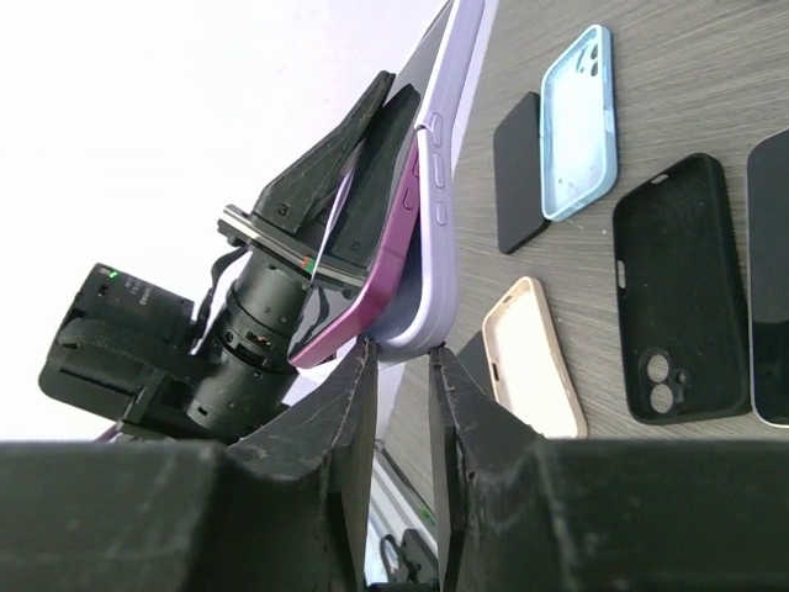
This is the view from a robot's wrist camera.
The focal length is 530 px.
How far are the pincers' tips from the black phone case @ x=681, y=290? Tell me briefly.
I estimate 22.1 centimeters.
